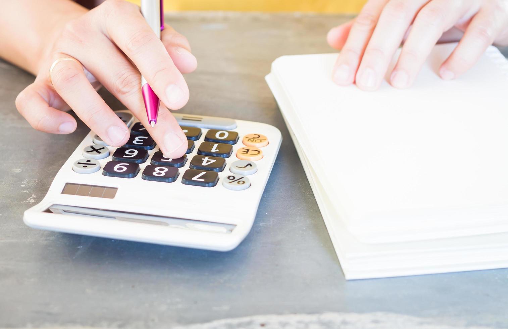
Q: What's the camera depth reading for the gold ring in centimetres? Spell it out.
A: Forty-one centimetres.
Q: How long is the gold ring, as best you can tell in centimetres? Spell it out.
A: Two centimetres.
